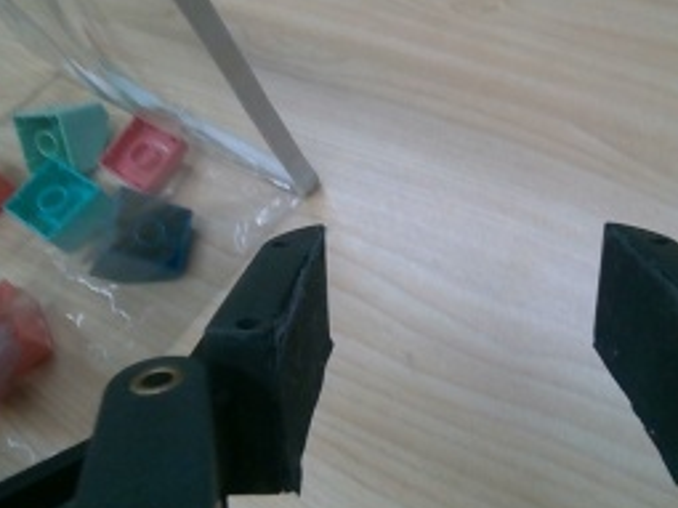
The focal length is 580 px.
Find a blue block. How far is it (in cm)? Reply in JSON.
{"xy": [65, 206], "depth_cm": 25.1}
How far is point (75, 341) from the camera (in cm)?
24.6
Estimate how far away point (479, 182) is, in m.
0.26
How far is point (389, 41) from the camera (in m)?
0.32
